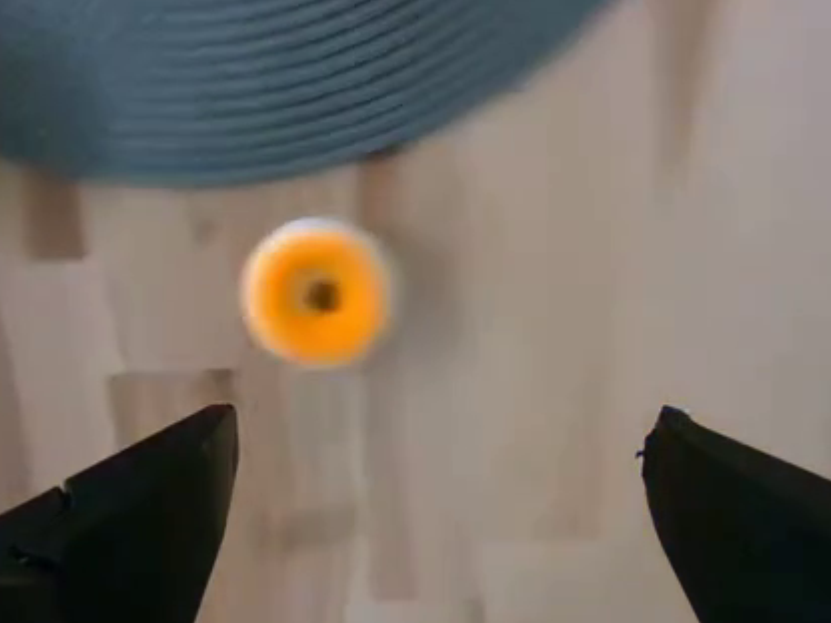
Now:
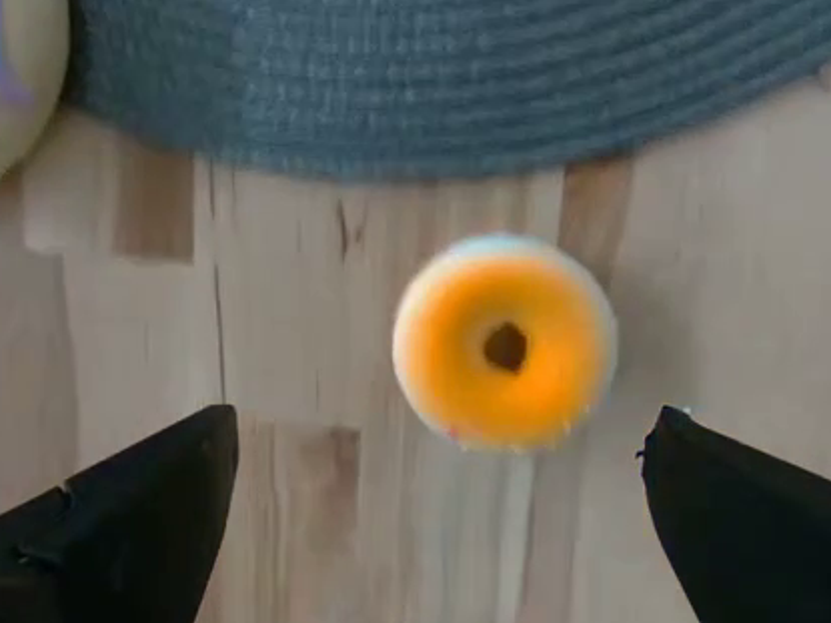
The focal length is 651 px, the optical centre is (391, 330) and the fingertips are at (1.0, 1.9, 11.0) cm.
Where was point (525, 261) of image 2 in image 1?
[331, 235]
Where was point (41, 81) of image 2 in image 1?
out of view
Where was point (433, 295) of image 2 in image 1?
[267, 265]
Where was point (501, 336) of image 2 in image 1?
[319, 289]
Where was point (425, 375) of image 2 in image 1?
[269, 321]
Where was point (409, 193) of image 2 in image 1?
[242, 191]
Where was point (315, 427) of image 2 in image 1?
[198, 371]
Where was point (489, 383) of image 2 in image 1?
[316, 322]
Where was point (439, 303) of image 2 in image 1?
[272, 270]
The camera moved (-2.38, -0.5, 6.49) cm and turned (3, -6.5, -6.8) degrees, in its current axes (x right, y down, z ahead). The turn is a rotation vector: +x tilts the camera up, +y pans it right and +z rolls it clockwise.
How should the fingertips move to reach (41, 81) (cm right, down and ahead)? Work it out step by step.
In image 1: out of view, so can't triangulate
Depth ≈ 14.5 cm
Right of the camera = (x − centre x) × depth ÷ focal length = (41 − 391) × 14.5 ÷ 651 = -7.8 cm
Down from the camera = (y − centre y) × depth ÷ focal length = (81 − 330) × 14.5 ÷ 651 = -5.5 cm
From the fingertips = (right, down, depth) − fingertips = (-7.8, -5.5, 14.5) − (1.0, 1.9, 11.0) = (-8.8, -7.4, 3.5) cm
If I closed now, would that point be between the fingertips? no
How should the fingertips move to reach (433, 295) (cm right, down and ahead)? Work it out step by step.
In image 1: (267, 265)
Lens distortion: small
Without the rotation = (267, 265) rotated by (-3, 6.5, 6.8) degrees = (349, 290)
Shift in x = 349 − 433 = -84 px
Pixels from centre = 349 − 391 = -42 px
Depth = (focal length × move right − pixels from centre × move ahead) ÷ shift = (651 × (-2.38) − (-42) × 6.49) ÷ (-84) = (-1549.38 − (-272.58)) ÷ (-84) = -1276.8 ÷ (-84) = 15.2 cm
Right of the camera = (x − centre x) × depth ÷ focal length = (433 − 391) × 15.2 ÷ 651 = 1.0 cm
Down from the camera = (y − centre y) × depth ÷ focal length = (295 − 330) × 15.2 ÷ 651 = -0.8 cm
From the fingertips = (right, down, depth) − fingertips = (1.0, -0.8, 15.2) − (1.0, 1.9, 11.0) = (0.0, -2.7, 4.2) cm
If I closed now, would that point be between the fingertips? no
